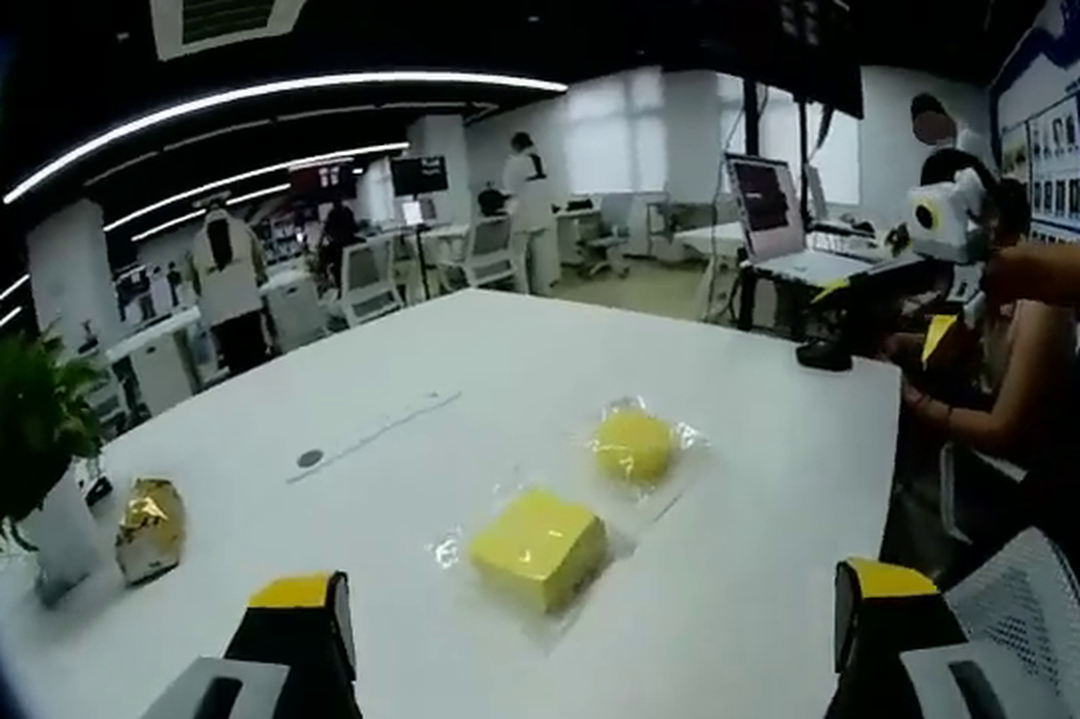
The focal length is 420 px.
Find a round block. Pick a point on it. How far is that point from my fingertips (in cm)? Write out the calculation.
Where the fingertips would meet: at (585, 541), depth ≈ 12.4 cm
Round block: at (632, 443), depth ≈ 40.3 cm
Forward = object depth − fingertip depth = 40.3 − 12.4 = 27.9 cm
Right of the fingertips ≈ 4.0 cm
Down from the fingertips ≈ 1.2 cm
Distance = √(forward² + right² + down²) = √(27.9² + 4.0² + 1.2²) = 28.2 cm
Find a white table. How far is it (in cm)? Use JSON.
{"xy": [746, 598], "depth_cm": 27.2}
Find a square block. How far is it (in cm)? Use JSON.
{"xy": [537, 550], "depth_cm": 28.4}
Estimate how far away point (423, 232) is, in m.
3.677
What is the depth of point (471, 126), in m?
5.936
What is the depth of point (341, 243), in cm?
240.3
